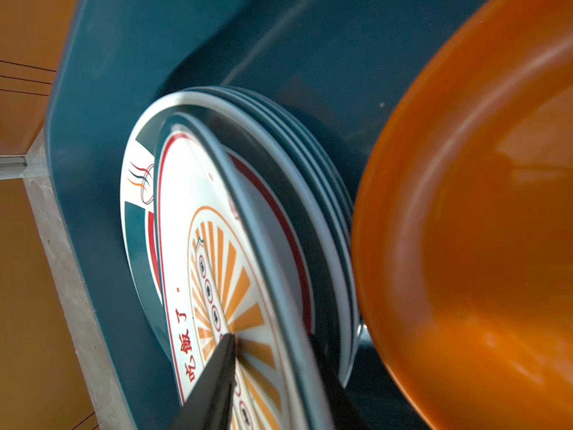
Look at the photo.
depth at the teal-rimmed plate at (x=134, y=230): 17 centimeters
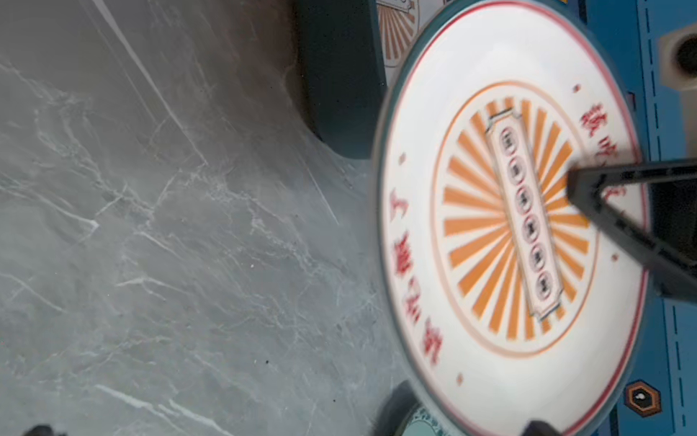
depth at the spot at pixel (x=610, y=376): 24 centimeters
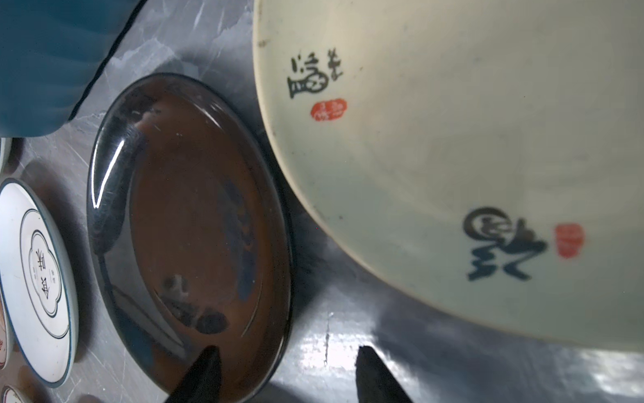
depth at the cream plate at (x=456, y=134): 9 centimeters
